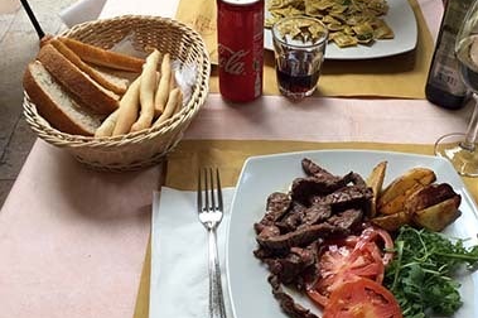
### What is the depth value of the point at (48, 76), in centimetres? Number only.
97.5

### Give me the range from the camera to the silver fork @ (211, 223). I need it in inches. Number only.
35.3

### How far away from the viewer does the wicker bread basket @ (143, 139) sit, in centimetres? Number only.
90.2

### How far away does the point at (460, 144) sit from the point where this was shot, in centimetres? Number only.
102.6

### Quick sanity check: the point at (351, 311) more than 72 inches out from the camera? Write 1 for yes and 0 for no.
0

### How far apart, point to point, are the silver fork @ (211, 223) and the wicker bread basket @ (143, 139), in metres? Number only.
0.106

